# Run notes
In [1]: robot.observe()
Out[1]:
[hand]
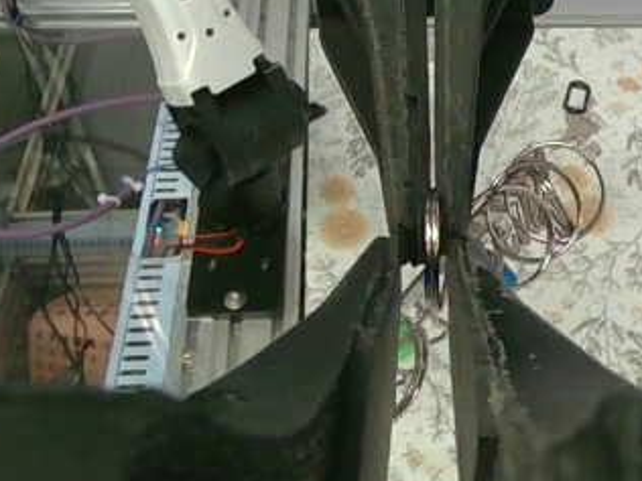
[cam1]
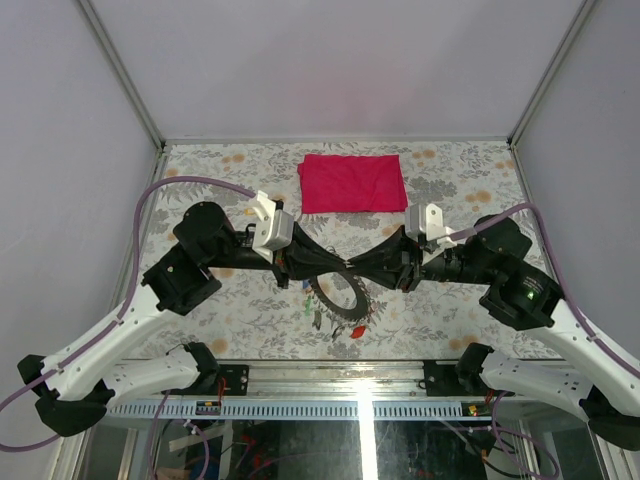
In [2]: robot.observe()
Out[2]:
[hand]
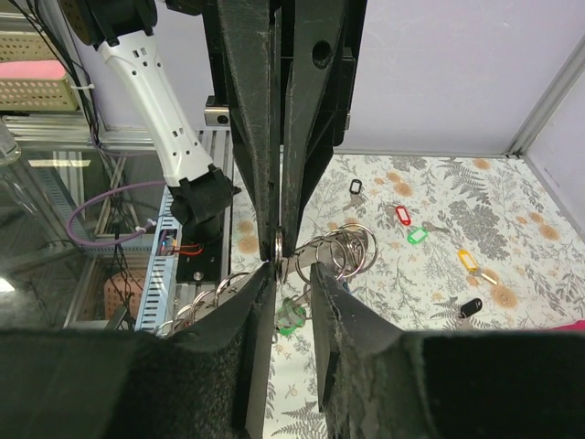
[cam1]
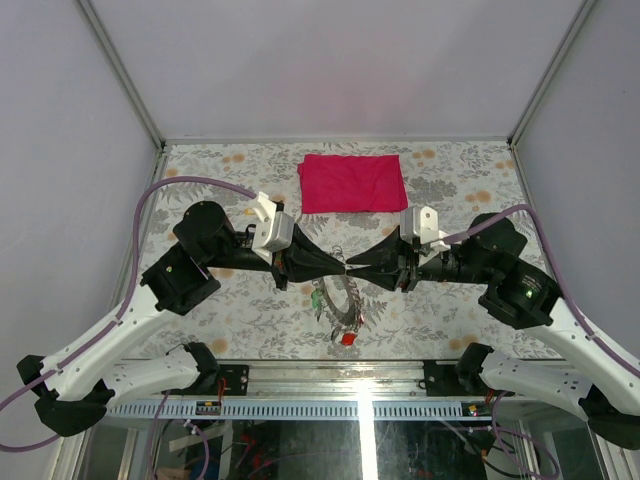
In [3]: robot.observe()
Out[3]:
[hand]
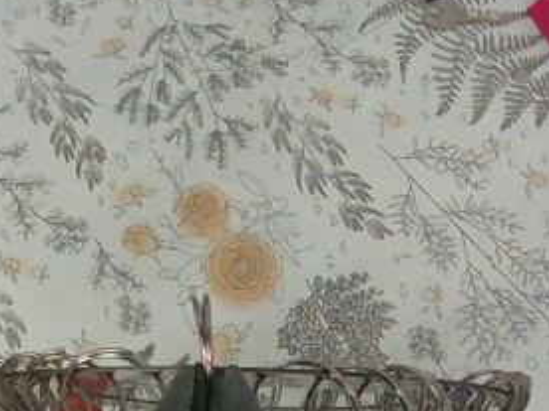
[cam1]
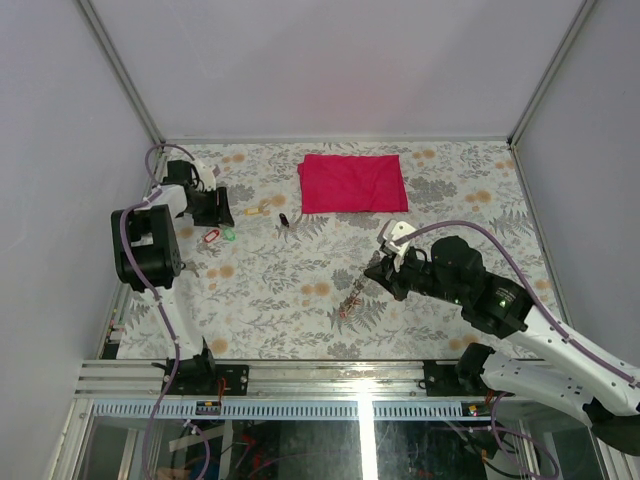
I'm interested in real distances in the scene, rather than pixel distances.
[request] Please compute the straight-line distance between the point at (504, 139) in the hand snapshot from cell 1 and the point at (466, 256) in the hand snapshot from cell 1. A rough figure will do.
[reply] 59 centimeters
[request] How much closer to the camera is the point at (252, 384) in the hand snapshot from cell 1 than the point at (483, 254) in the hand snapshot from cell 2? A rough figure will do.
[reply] 58 centimeters
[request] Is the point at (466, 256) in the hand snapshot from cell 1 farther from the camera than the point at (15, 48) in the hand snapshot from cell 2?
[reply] no
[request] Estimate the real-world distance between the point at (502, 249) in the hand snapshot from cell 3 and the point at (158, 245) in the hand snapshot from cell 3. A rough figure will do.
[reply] 19 centimeters
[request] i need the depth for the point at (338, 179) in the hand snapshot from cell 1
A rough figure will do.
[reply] 68 centimeters
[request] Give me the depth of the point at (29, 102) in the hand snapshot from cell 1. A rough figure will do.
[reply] 76 centimeters
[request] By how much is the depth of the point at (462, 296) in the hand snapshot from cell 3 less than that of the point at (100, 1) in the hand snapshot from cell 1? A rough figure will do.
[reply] 41 centimeters
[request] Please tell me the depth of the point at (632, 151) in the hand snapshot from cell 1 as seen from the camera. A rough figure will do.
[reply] 68 centimeters
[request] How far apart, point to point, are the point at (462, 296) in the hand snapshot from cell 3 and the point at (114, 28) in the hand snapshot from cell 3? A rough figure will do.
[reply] 26 centimeters
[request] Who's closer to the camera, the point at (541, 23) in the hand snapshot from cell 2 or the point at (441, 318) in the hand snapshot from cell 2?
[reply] the point at (441, 318) in the hand snapshot from cell 2
